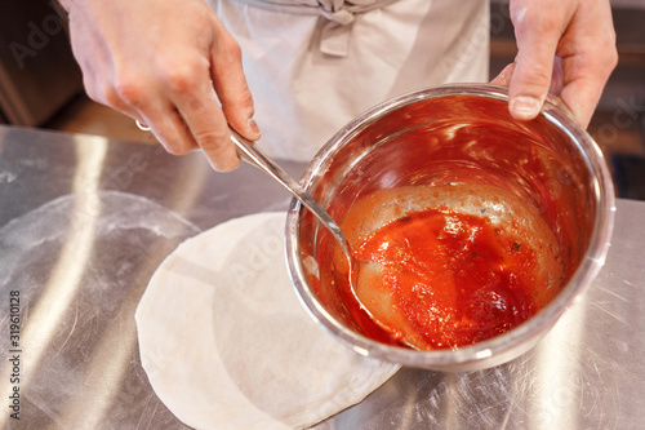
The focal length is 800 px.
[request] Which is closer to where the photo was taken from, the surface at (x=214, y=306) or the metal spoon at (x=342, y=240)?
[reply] The metal spoon at (x=342, y=240)
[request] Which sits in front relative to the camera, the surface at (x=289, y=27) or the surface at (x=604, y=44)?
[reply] The surface at (x=604, y=44)
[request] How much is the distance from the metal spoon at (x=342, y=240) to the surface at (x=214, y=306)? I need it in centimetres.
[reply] About 13 cm
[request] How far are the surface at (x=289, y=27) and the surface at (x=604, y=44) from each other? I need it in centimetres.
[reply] About 25 cm
